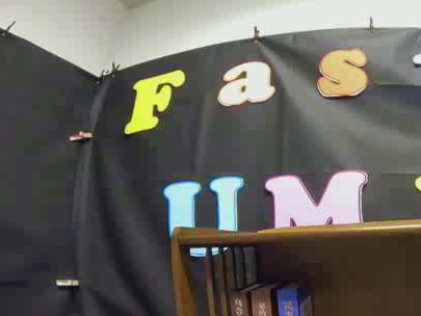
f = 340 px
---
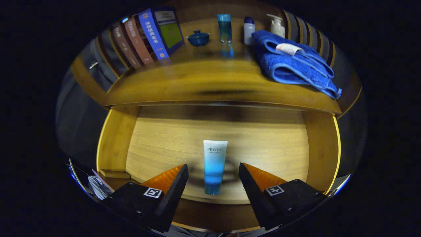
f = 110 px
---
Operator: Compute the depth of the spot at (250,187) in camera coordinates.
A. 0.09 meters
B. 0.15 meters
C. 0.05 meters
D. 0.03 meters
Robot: A. 0.09 meters
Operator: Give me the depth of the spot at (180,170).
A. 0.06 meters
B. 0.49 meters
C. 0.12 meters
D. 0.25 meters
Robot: C. 0.12 meters
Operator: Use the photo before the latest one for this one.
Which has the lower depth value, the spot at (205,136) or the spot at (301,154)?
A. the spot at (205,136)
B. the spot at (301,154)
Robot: B. the spot at (301,154)
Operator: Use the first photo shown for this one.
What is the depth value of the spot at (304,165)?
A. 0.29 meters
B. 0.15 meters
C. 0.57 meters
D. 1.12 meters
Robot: D. 1.12 meters
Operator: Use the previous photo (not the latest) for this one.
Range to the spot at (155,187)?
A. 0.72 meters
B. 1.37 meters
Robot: B. 1.37 meters
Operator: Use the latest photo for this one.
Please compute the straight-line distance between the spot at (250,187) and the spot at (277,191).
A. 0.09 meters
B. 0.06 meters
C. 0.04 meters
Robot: C. 0.04 meters
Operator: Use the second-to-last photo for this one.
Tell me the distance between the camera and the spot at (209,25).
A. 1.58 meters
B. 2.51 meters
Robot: A. 1.58 meters
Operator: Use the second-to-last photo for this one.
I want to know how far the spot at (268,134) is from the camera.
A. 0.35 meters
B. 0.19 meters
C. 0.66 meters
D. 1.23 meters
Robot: D. 1.23 meters
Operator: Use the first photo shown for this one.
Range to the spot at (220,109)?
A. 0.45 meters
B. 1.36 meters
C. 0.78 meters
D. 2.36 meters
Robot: B. 1.36 meters
